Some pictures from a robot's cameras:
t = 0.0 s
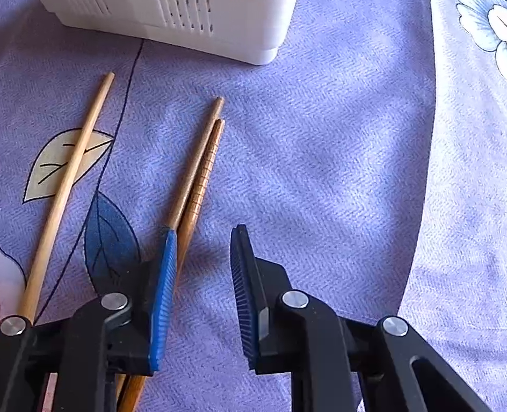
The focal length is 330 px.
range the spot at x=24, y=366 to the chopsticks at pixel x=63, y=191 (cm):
9.5
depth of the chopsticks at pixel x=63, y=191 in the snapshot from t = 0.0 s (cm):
13.1
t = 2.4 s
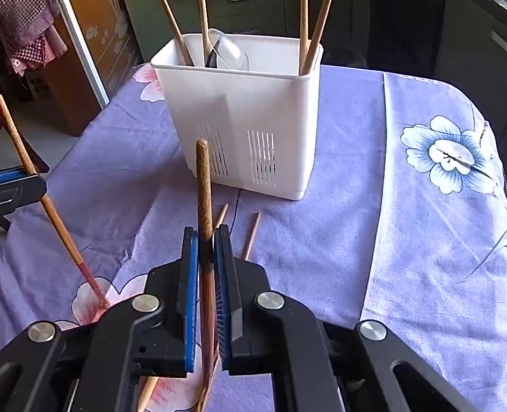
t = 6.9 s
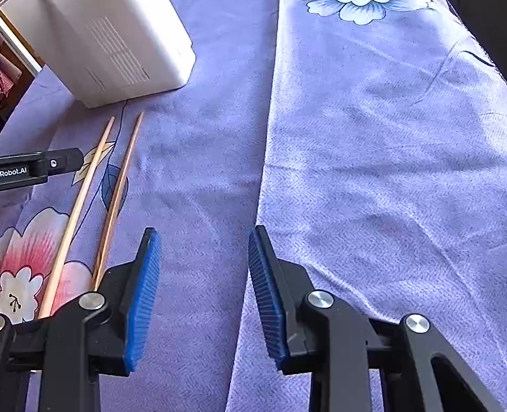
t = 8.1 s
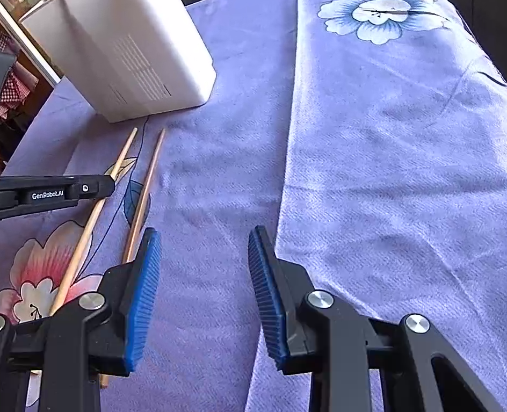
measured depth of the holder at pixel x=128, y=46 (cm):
24.0
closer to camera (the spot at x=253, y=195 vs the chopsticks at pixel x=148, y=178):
spot at x=253, y=195
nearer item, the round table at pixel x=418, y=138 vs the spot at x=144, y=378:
spot at x=144, y=378
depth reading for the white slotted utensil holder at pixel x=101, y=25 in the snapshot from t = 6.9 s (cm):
22.0
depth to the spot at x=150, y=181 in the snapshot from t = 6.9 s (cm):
23.8
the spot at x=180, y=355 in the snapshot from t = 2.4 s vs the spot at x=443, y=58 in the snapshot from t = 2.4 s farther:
spot at x=443, y=58 in the snapshot from t = 2.4 s
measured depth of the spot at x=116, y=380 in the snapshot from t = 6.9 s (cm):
16.6
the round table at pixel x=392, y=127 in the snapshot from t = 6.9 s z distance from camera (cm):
19.8
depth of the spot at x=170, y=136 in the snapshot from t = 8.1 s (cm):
29.2
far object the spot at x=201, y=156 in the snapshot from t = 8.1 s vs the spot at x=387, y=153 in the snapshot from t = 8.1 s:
spot at x=201, y=156 in the snapshot from t = 8.1 s
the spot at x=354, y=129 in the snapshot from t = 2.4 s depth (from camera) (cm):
41.6
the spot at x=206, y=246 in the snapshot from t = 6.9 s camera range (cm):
19.7
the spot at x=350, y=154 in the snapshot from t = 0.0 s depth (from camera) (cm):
14.6
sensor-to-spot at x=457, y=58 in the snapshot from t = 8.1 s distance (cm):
22.3
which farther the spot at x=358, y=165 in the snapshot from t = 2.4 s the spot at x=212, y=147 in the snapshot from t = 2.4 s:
spot at x=358, y=165 in the snapshot from t = 2.4 s
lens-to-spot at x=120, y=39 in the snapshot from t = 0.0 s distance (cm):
15.0
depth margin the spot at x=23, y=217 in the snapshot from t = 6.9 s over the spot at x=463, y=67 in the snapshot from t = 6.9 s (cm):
6.2
